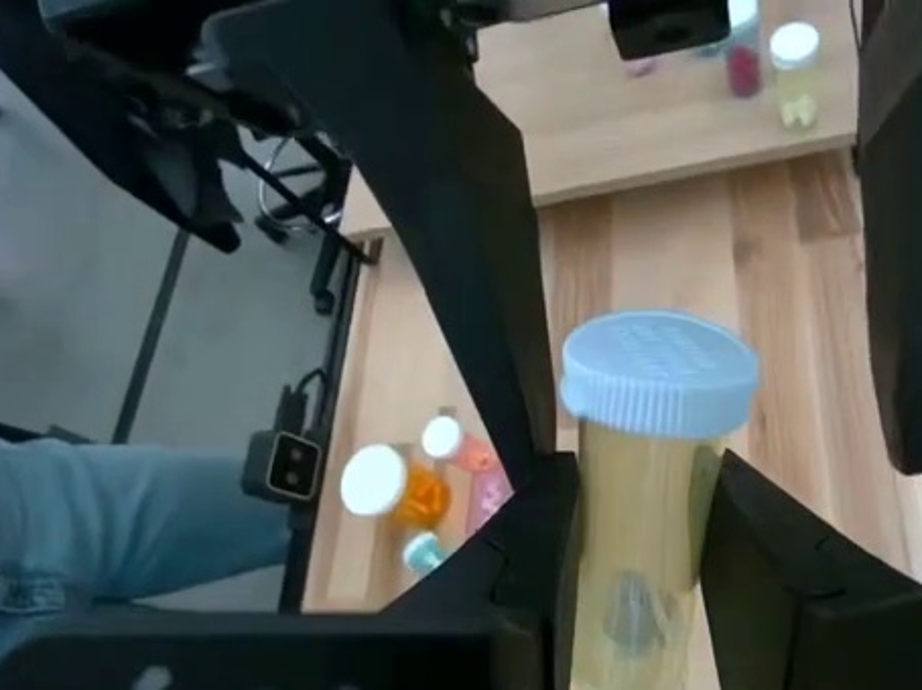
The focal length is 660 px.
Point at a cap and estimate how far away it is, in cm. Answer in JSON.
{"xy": [661, 368], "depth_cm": 7.8}
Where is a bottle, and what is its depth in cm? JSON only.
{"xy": [394, 488], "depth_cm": 39.9}
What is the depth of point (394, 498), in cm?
39.7
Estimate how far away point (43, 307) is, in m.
2.296
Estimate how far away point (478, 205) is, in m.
0.093
